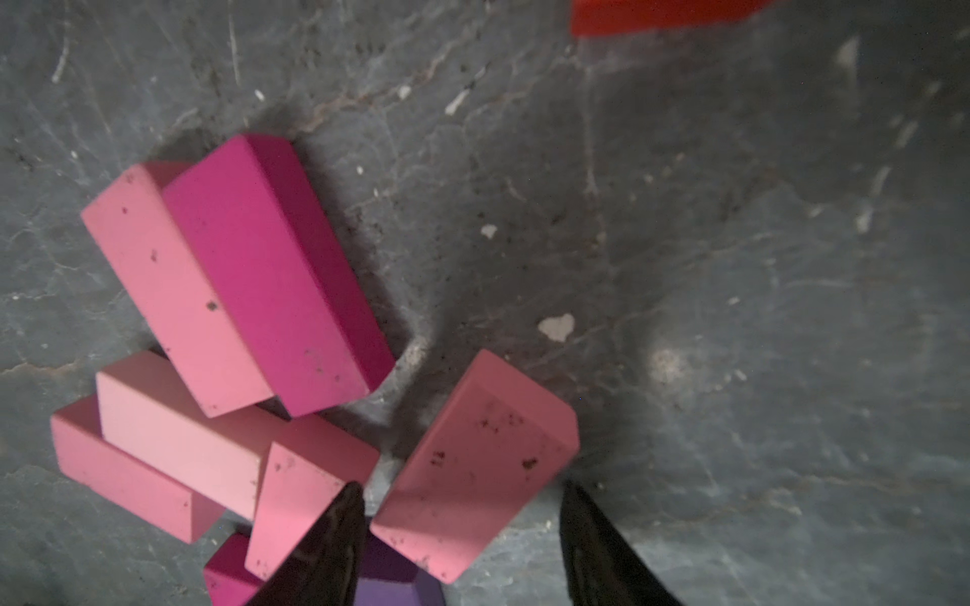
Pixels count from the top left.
Prompt: Planning a pinch grasp on the light pink block at pixel (500, 443): how wide is it?
Response: 30 mm

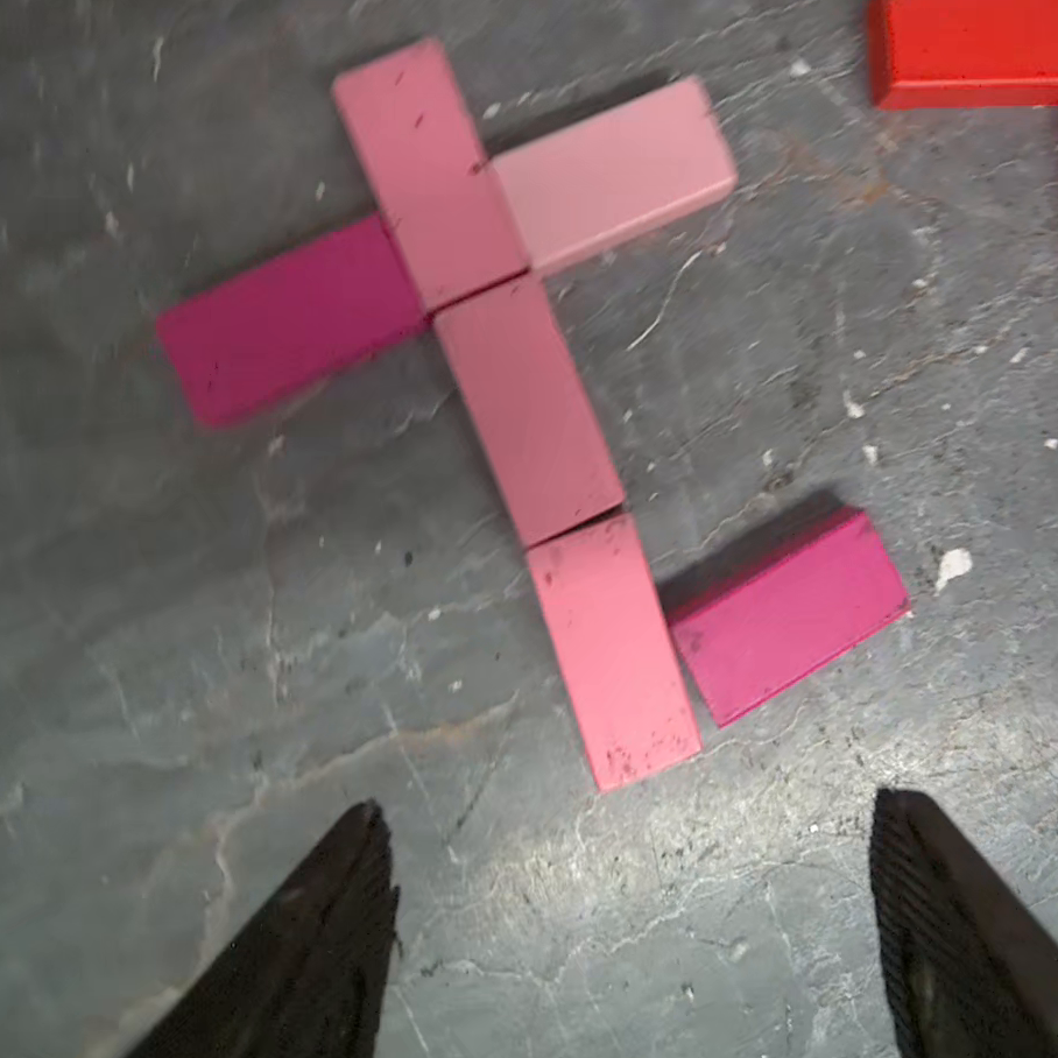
Prompt: Planning a pinch grasp on the magenta block at pixel (784, 618): how wide is it?
Response: 29 mm

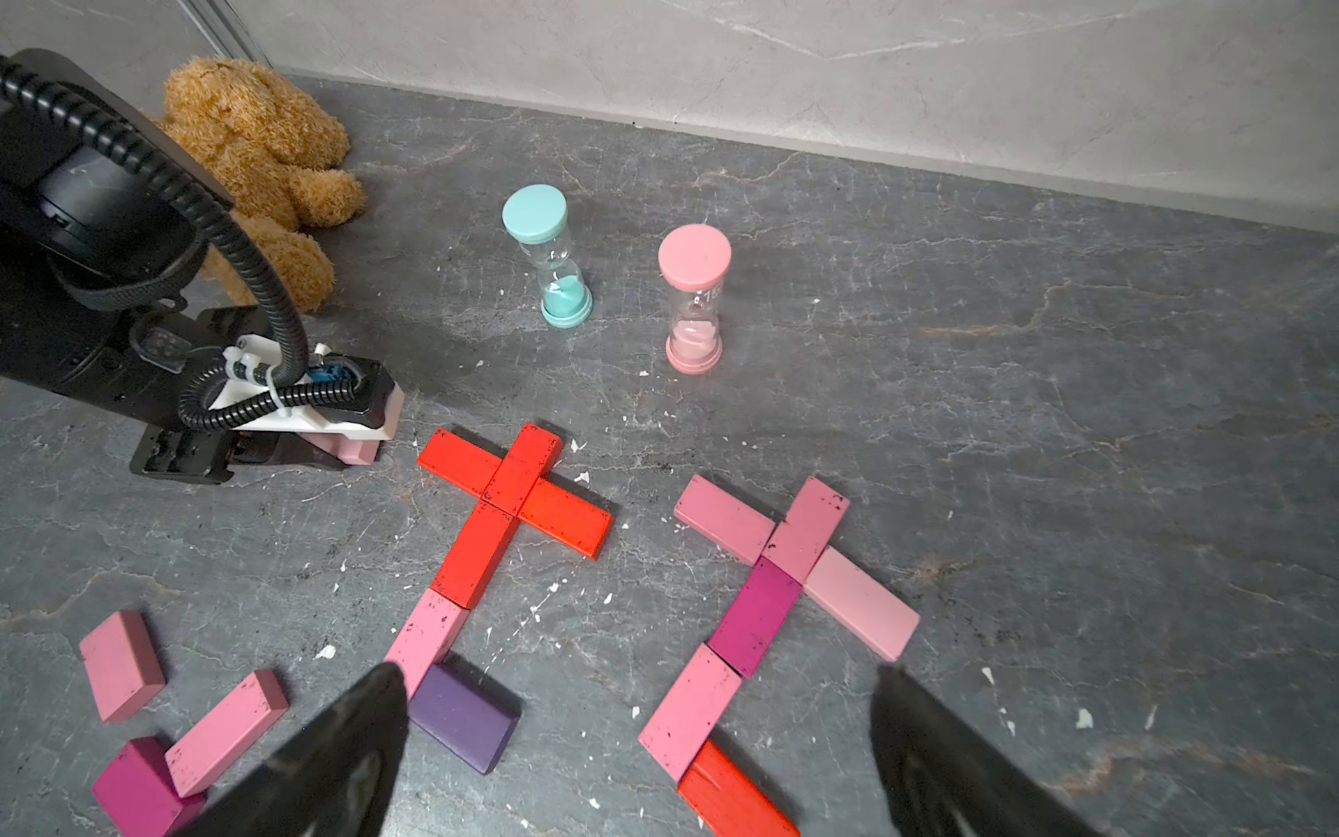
Prompt: Planning a pinch grasp on the pink block at pixel (234, 725): how wide is it?
Response: 32 mm

